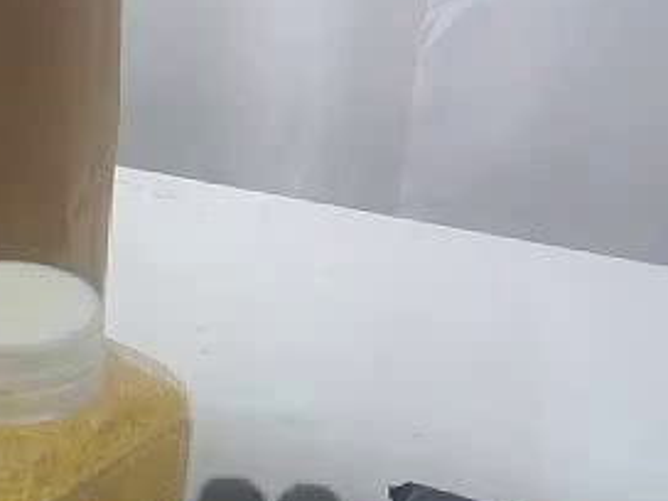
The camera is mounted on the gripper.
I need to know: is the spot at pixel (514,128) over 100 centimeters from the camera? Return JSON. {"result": false}
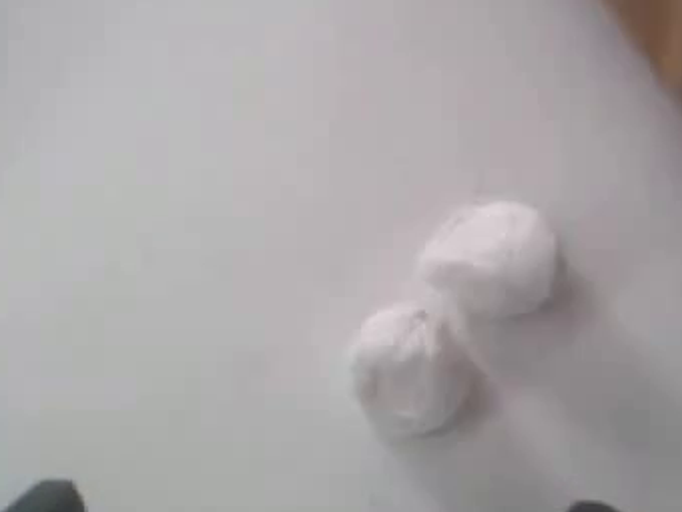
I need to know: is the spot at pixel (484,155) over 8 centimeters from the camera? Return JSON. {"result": true}
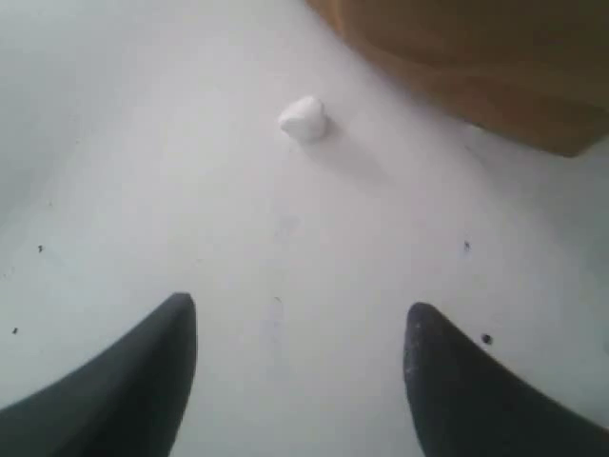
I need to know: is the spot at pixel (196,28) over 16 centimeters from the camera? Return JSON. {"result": true}
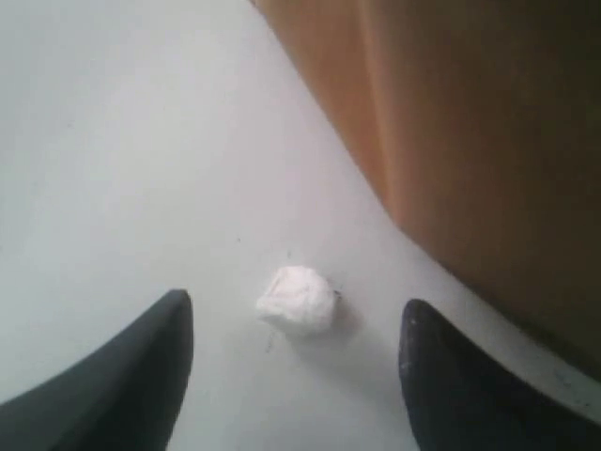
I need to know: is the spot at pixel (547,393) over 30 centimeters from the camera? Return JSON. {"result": false}
